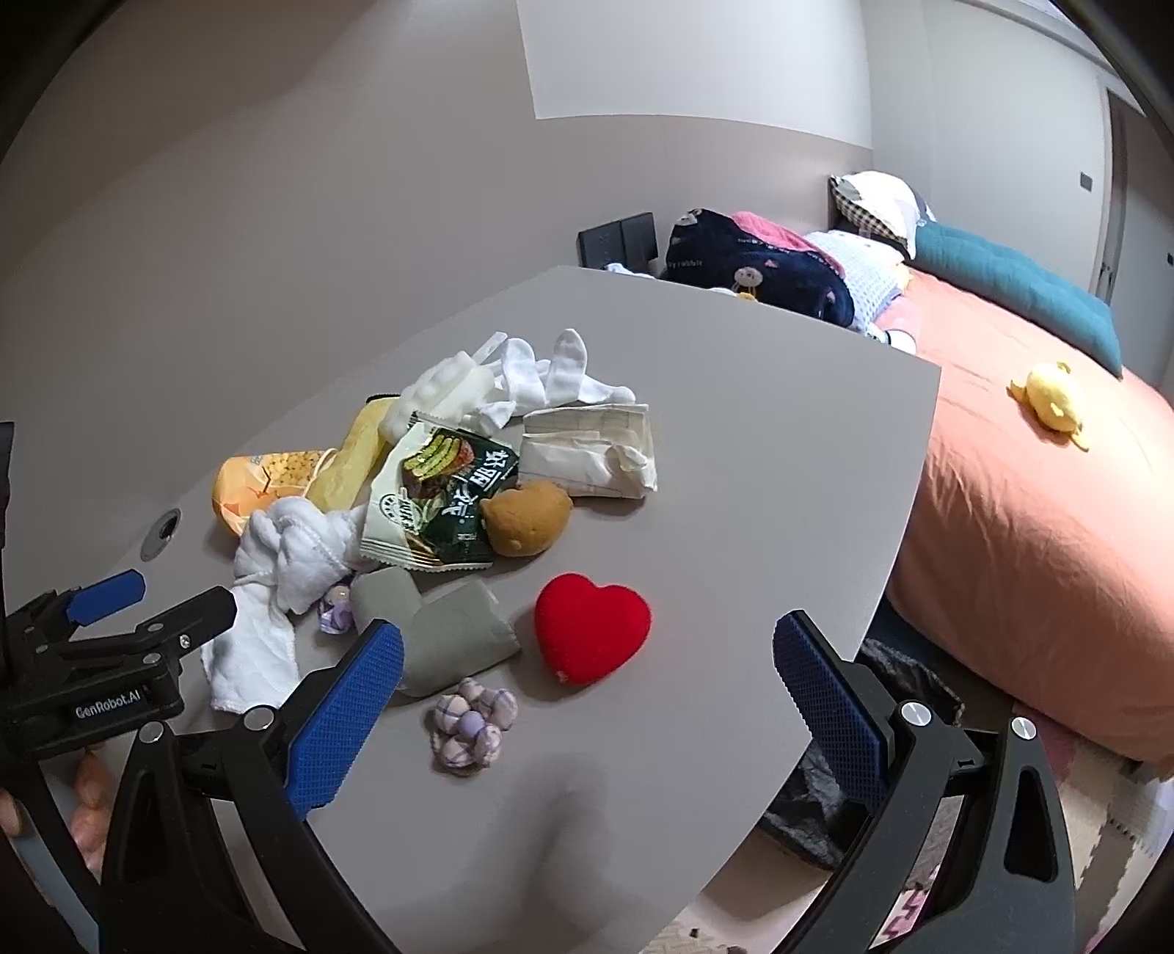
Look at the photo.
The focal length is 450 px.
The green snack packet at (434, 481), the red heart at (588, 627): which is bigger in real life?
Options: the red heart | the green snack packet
the green snack packet
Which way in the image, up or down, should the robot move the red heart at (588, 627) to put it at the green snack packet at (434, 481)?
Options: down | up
up
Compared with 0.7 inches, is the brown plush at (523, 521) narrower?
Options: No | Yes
No
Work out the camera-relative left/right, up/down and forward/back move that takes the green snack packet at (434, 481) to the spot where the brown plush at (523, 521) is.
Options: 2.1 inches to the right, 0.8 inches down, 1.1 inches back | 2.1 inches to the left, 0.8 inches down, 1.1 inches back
2.1 inches to the right, 0.8 inches down, 1.1 inches back
